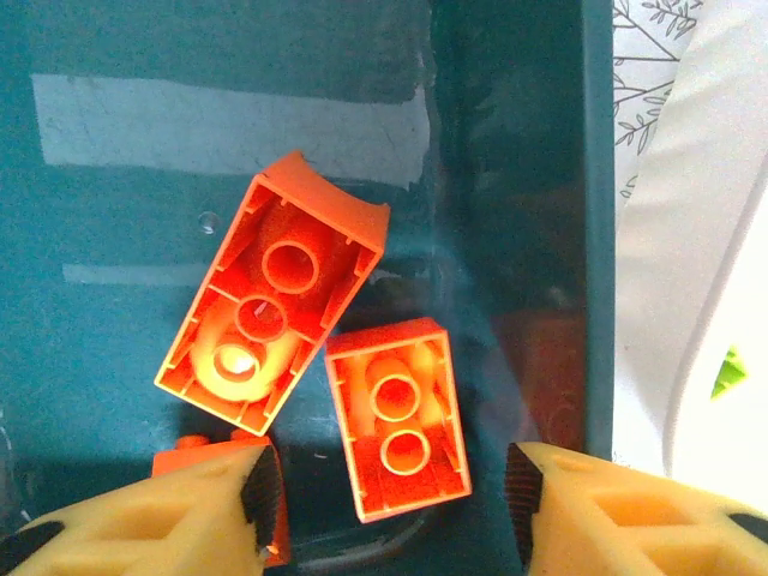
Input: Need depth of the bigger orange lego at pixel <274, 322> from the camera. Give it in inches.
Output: 4.6 in
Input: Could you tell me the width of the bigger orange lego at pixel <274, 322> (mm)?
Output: 31 mm
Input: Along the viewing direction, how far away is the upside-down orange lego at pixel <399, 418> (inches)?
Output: 5.0 in
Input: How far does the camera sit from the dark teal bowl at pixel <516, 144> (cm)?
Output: 10.5 cm
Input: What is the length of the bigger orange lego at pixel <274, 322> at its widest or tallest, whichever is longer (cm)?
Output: 6.8 cm
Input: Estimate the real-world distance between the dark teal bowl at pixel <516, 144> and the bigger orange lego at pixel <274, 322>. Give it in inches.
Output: 2.8 in
